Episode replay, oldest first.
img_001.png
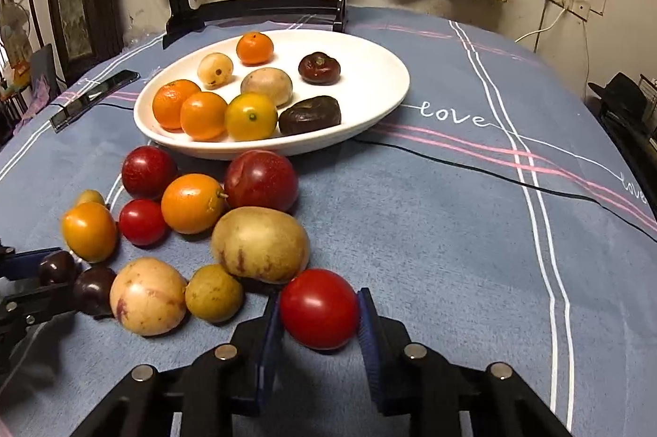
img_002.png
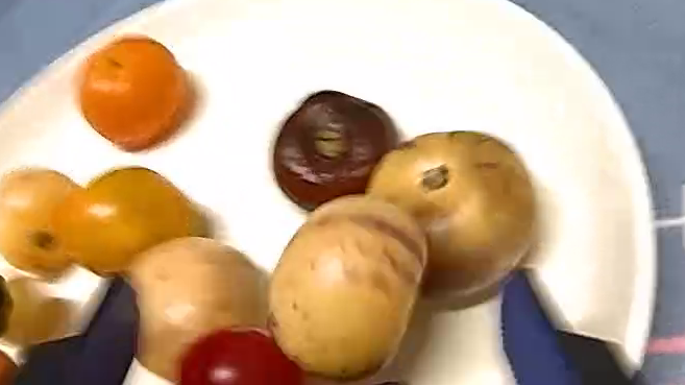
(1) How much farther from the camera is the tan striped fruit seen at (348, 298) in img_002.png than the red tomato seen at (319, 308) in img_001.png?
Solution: 26 mm.
